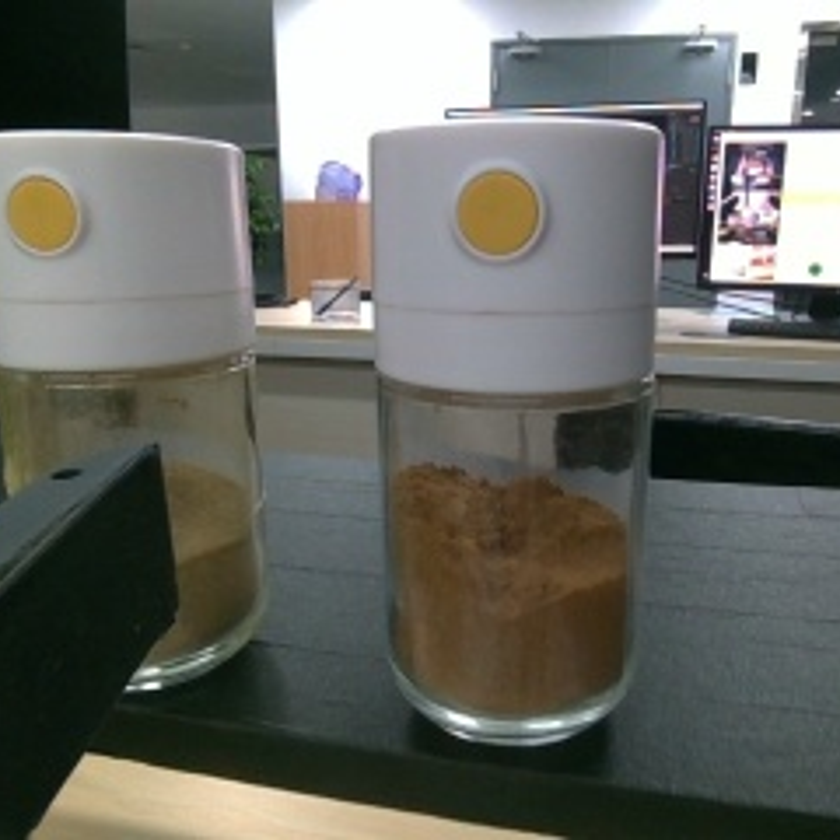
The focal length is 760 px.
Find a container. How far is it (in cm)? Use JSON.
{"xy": [516, 222], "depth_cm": 12.9}
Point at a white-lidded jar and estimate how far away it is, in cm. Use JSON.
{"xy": [103, 208], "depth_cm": 15.0}
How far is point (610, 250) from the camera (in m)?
0.134
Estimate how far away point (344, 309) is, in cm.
175.7
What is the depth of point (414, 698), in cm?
16.7
